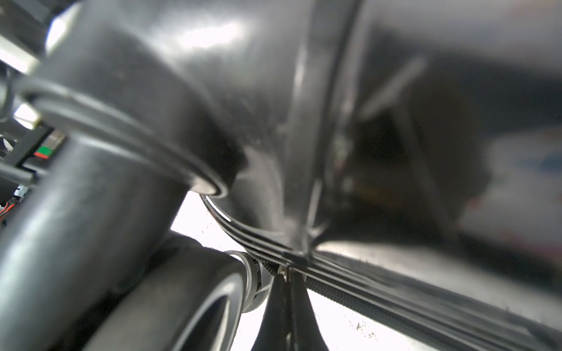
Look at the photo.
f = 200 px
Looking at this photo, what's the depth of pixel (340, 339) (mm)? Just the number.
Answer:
194
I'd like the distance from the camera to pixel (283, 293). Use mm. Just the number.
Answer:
81
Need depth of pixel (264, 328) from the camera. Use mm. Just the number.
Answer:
65
